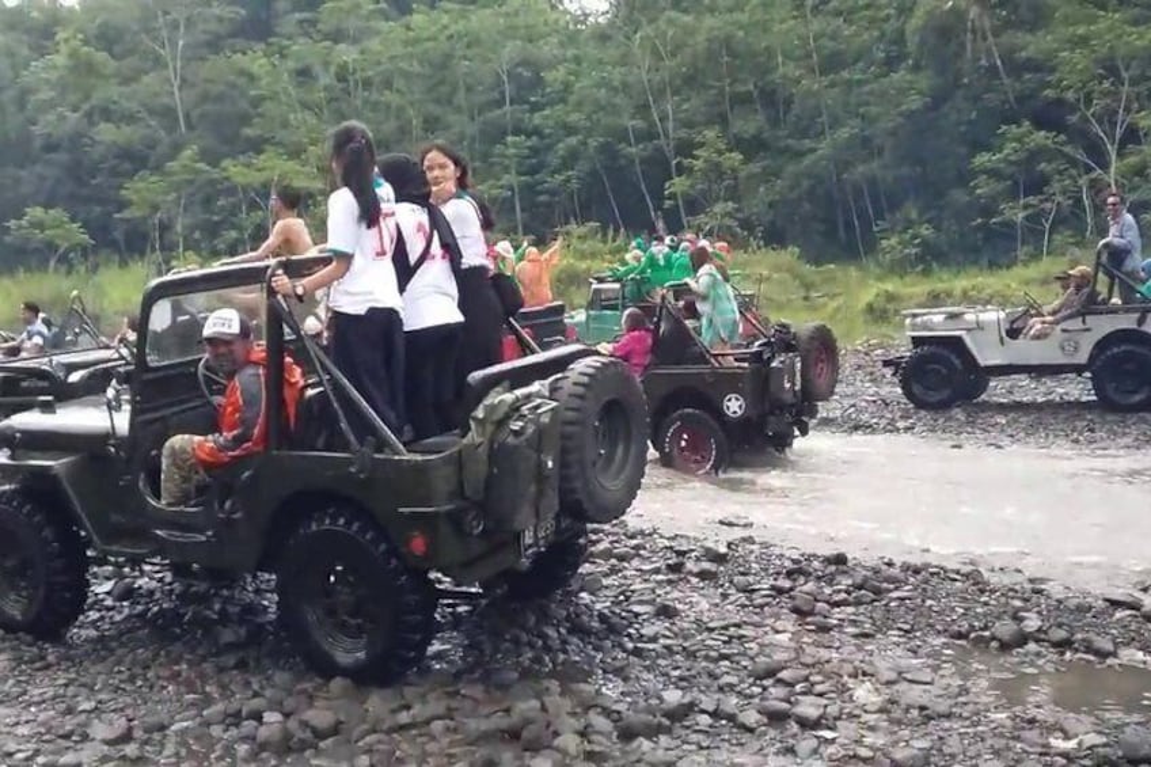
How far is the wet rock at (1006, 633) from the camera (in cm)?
711.7
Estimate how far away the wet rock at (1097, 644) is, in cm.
704.7
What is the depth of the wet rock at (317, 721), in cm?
584.8
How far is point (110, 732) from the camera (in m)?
5.93
